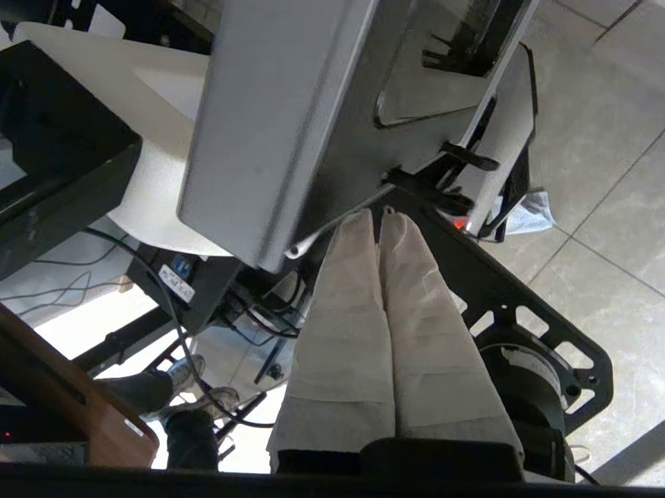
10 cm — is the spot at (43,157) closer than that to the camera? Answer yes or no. No
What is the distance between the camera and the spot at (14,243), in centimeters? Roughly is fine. 21 cm
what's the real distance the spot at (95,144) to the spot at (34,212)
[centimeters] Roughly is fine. 5 cm
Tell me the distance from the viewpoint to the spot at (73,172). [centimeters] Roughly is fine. 22 cm
